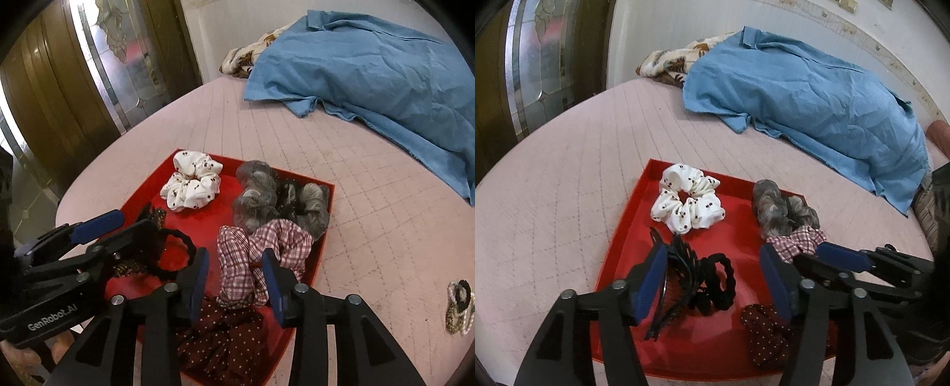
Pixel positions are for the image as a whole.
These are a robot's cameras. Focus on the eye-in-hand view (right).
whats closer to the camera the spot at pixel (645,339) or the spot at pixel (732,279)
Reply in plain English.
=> Should be the spot at pixel (645,339).
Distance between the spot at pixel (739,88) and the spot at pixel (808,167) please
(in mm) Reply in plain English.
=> About 289 mm apart.
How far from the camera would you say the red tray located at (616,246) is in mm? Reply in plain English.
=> Approximately 158 mm.
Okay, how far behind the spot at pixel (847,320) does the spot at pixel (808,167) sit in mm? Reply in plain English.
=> It's 380 mm deeper.
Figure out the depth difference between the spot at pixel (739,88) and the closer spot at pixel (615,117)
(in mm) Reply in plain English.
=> 90 mm behind.
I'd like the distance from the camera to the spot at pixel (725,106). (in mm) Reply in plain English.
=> 497 mm, roughly.
